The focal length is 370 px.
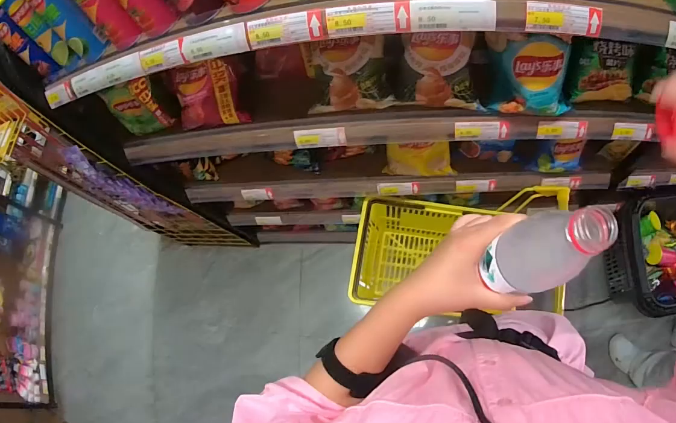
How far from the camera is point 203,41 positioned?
16.52 inches

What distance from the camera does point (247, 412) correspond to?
338mm

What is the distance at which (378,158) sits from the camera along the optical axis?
0.87 m

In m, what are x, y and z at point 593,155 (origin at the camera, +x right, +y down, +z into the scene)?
(0.597, -0.132, 0.720)

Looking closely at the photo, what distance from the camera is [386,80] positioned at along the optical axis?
584 mm

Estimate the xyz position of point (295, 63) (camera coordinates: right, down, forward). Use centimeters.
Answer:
(-8.5, -25.9, 62.6)

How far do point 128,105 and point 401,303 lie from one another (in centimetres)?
63.8

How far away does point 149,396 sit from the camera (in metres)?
1.55

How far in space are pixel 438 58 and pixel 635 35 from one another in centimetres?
34.0

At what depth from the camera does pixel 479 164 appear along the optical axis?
0.81 m

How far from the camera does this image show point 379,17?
36.9cm

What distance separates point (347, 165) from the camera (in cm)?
90.4

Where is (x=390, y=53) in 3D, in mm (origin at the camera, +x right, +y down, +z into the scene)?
(79, -263, 576)

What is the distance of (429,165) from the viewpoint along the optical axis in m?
0.81
